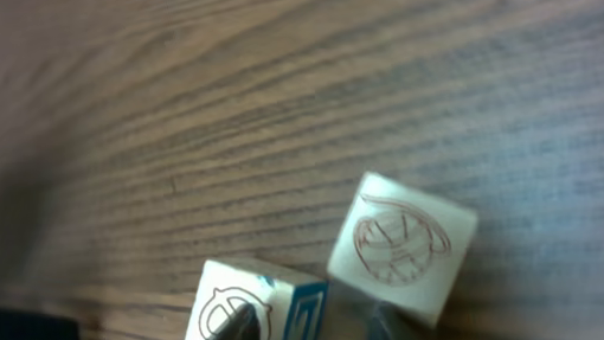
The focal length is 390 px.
Q: Which one is farther, camera-wise: the spot at pixel (566,117) or the spot at pixel (89,318)?
A: The spot at pixel (89,318).
Q: Tell me by how much the spot at pixel (294,257) is farther from the camera than the blue-faced block at (295,326).
A: About 2.8 centimeters.
Q: Can you tell how much farther the camera is from the spot at pixel (160,90) than from the spot at pixel (456,71)?
A: About 5.0 centimeters.
Q: Let me know whether the spot at pixel (262,260) is farther from the camera than 30 centimeters. Reply YES or NO.
A: NO.
